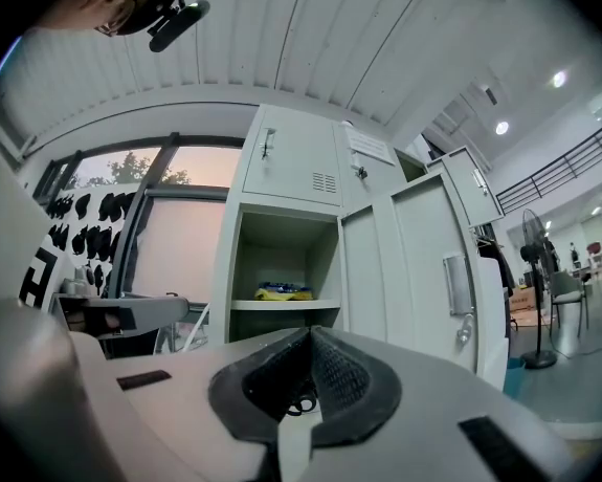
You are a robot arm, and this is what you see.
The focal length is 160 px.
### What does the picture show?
A gripper faces a pale metal locker with an open door and a yellow and blue item on its shelf, in a room with windows and a standing fan.

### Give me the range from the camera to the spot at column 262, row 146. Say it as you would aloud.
four hundred thirty-two millimetres

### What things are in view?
Lockers, keys, windows, a fan, a chair, a gripper

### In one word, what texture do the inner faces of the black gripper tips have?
Bumpy

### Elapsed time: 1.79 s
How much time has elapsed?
The elapsed time is 1.79 s.

